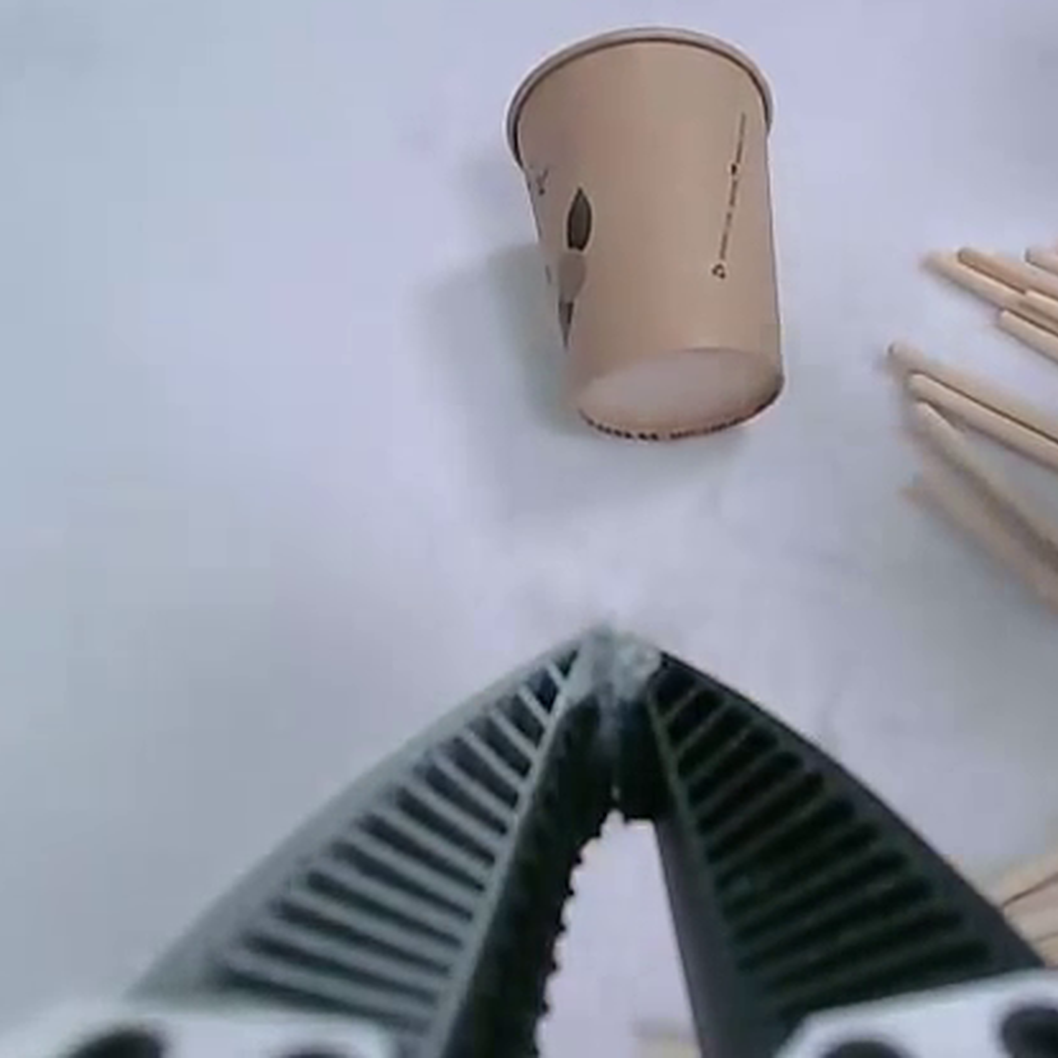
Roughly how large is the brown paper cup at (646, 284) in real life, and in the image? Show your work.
True span ≈ 9.9 cm
Edge pixels: (636, 31), (652, 436)
Span in the image = sqrt((652 - 636)^2 + (436 - 31)^2) = 405 px
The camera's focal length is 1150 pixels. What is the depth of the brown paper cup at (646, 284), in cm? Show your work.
Distance = focal length * true span / span in the image = 1150 * 9.9 / 405 = 28.1 cm
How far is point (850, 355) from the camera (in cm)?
31.0
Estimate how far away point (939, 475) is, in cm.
28.8
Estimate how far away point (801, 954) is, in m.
0.088
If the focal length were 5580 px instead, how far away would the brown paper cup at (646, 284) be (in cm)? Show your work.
Distance = focal length * true span / span in the image = 5580 * 9.9 / 405 = 136.4 cm
